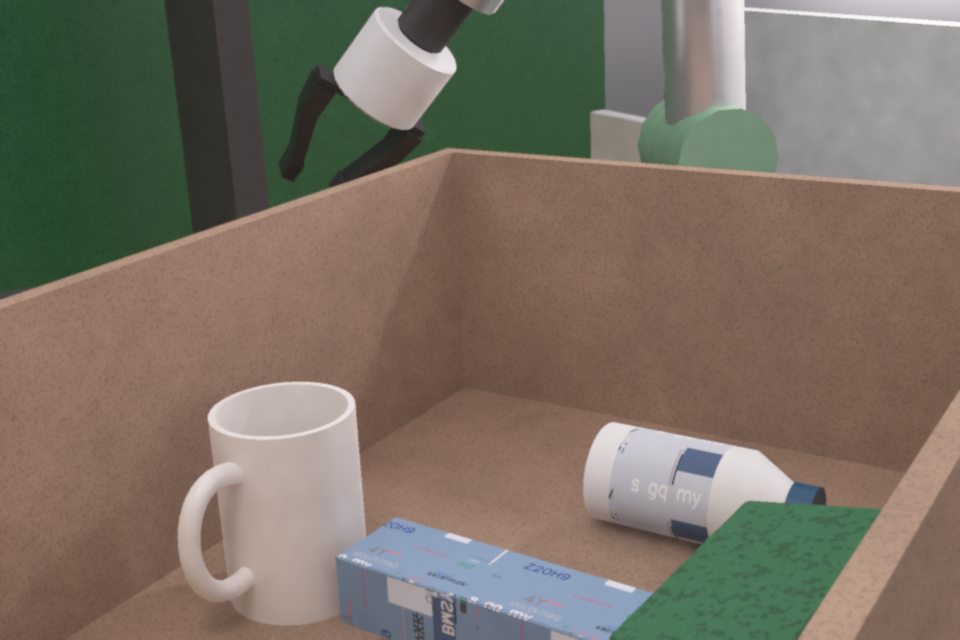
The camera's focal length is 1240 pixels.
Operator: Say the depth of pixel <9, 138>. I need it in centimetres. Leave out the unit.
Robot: 360.3
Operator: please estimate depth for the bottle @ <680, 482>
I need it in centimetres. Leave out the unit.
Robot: 62.7
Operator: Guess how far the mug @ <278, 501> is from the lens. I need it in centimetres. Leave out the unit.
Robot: 57.2
